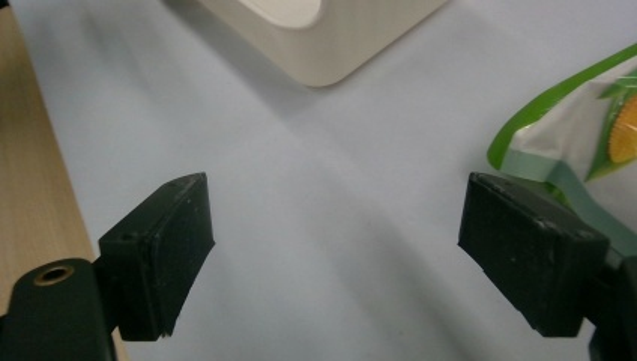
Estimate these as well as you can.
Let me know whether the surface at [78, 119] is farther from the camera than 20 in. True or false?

false

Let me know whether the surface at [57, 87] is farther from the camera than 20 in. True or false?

false

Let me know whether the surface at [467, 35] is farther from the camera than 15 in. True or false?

false

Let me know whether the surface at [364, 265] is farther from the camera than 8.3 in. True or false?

false

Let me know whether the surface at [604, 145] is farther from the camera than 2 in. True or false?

true

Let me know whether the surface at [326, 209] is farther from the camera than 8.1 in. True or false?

false

